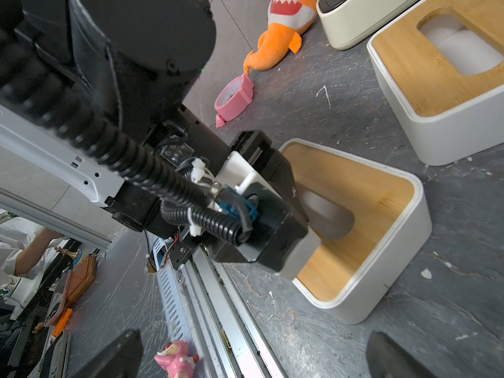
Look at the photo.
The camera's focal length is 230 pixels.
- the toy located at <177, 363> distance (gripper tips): 234 mm.
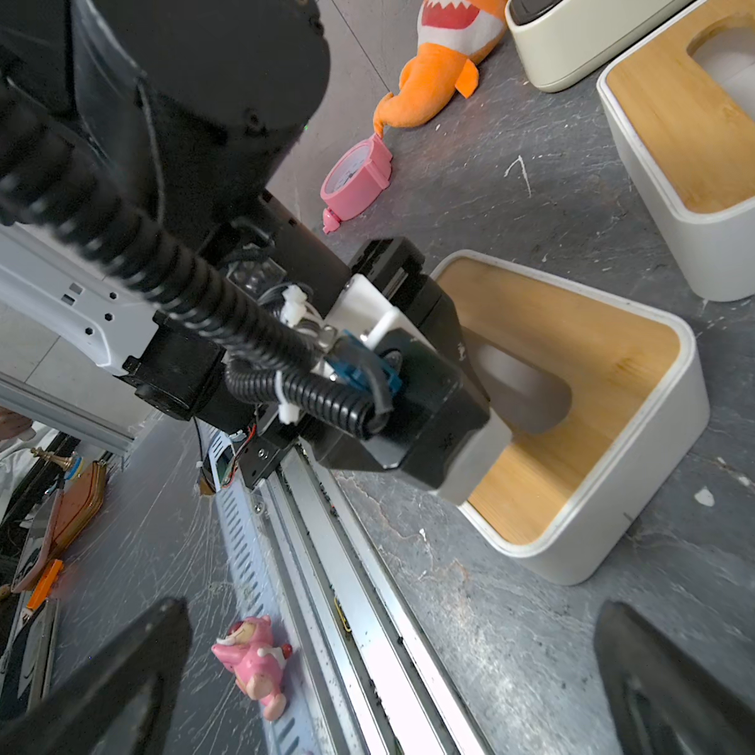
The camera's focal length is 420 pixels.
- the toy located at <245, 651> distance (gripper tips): 242 mm.
